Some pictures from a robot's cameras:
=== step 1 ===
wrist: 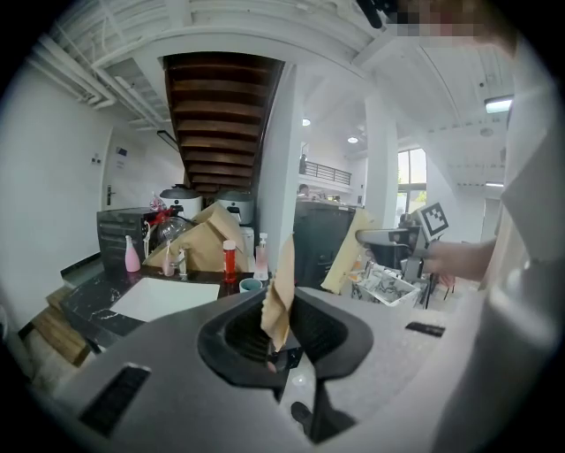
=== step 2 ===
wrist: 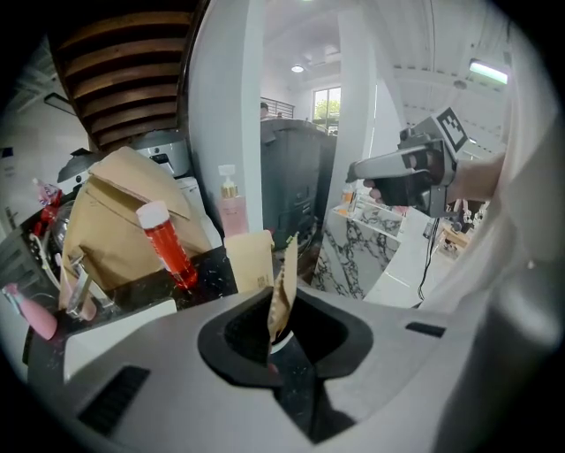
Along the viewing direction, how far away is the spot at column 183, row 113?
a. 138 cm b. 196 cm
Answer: a
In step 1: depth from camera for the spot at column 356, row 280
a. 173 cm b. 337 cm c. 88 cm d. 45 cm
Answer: c
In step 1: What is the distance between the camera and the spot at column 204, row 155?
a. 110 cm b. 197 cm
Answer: b
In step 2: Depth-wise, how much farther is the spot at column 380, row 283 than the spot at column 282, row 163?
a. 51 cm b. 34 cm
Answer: a
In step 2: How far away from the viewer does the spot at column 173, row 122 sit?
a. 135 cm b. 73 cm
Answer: a
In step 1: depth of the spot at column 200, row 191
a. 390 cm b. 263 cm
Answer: b
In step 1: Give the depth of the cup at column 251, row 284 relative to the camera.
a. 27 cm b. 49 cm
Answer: b
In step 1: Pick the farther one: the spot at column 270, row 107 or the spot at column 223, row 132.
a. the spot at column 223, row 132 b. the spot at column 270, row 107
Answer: a
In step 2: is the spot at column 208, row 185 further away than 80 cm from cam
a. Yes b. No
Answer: a
